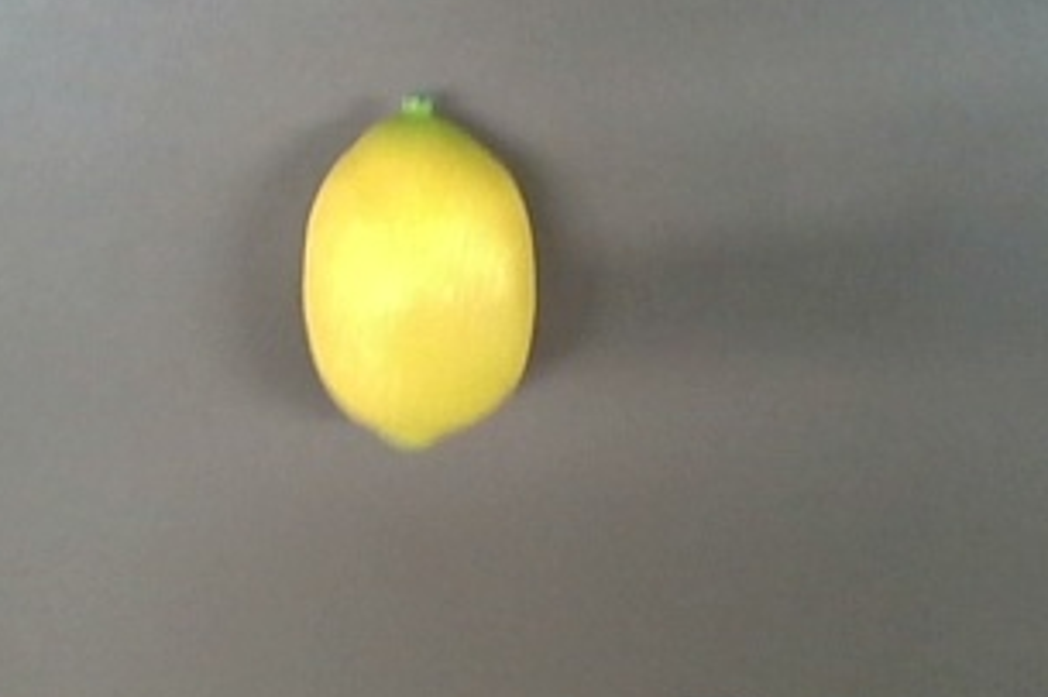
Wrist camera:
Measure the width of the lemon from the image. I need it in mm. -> ~60 millimetres
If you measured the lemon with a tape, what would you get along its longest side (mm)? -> ~95 millimetres
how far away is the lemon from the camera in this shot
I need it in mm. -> ~337 millimetres
